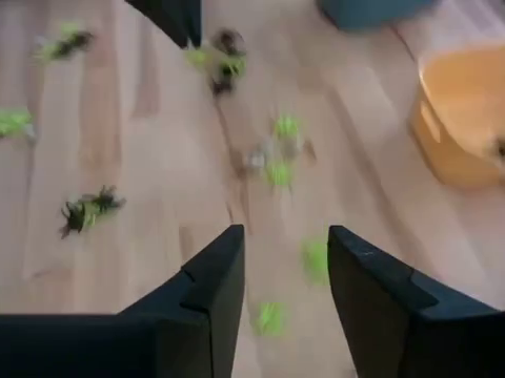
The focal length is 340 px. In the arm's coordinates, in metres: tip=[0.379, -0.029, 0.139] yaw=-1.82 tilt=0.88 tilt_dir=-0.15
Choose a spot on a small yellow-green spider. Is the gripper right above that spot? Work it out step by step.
Small yellow-green spider: at (270, 311)
Where the gripper would land: (301, 315)
Offset right in the picture: about -0.020 m
Offset up in the picture: about 0.003 m
Picture right, in the arm's axes = (cos(yaw), sin(yaw)) = (cos(-1.82), sin(-1.82)) = (-0.247, -0.969)
Picture up, in the arm's axes = (-sin(yaw), cos(yaw)) = (0.969, -0.247)
Move = offset right * picture right + offset up * picture up = -0.020 * (-0.247, -0.969) + 0.003 * (0.969, -0.247) = (0.008, 0.019) m
Goal = tip + move = (0.379, -0.029) + (0.008, 0.019) = (0.387, -0.010) m
Length of the move = sqrt(0.008^2 + 0.019^2) = 0.021 m
Lined up (within 0.02 m)? 0.021 >= 0.02, so no
